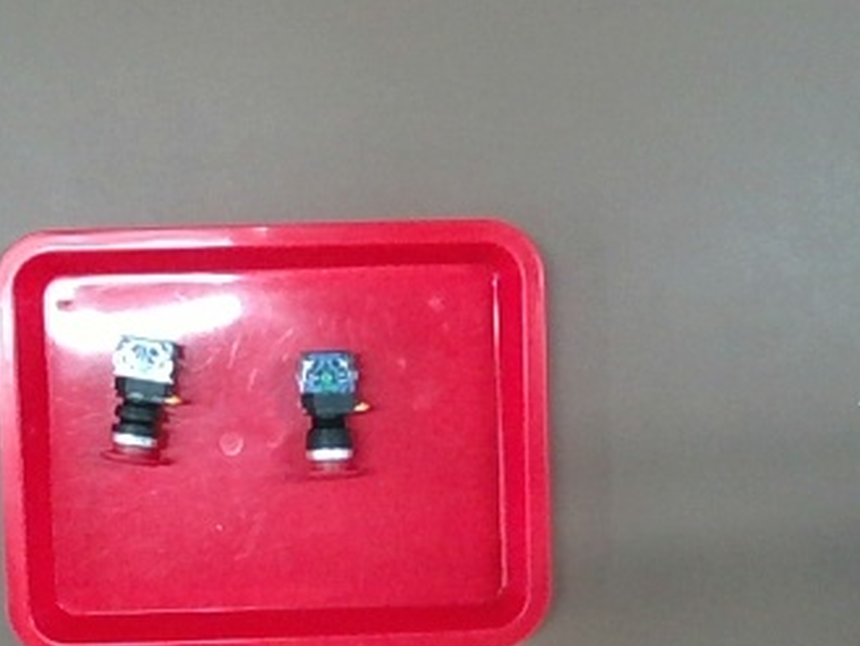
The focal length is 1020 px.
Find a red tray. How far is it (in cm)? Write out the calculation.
Position in the image: (210, 553)
Edges: (1, 449), (544, 433)
Size in pixels = sqrt((544 - 1)**2 + (449 - 433)**2) = 543 px
Physical size ~ 33.2 cm
Distance from the camera = focal length * physical size / size in pixels = 1020 * 33.2 / 543 = 62.4 cm
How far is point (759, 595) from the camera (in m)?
0.66
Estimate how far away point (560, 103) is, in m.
0.64
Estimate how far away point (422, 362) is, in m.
0.65
